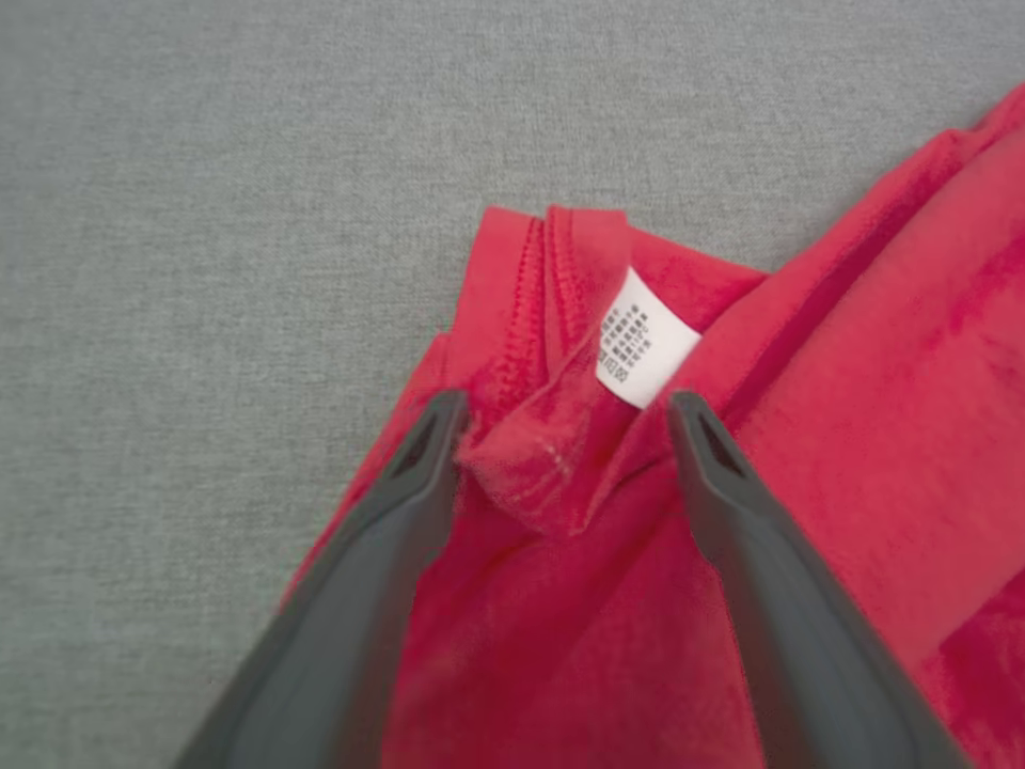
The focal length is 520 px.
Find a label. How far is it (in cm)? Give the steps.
Location: (641, 341)
Endpoints: (604, 316), (675, 372)
Span in the image = √((675 - 604)² + (372 - 316)²) = 90 px
Real span ≈ 2.1 cm
Distance = focal length · real span / span in the image = 520 · 2.1 / 90 = 12.1 cm
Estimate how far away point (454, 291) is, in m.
0.141
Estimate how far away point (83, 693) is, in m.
0.108
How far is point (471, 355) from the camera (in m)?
0.115
